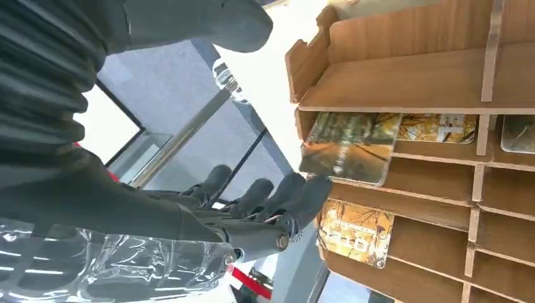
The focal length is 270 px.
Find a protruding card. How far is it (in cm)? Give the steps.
Location: (349, 146)
Endpoints: (308, 135), (392, 150)
Apparent size = sqrt((392 - 308)^2 + (150 - 135)^2) = 85 px
Real size: about 5.1 cm
Distance from the camera = focal length * real size / apparent size = 270 * 5.1 / 85 = 16.2 cm
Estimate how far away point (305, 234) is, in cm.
138.1
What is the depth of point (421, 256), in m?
0.177
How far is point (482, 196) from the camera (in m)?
0.137
